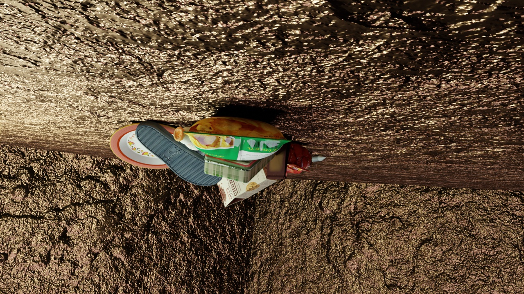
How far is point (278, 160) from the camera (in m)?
0.982
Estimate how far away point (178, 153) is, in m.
0.976
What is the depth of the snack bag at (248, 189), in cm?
127.3
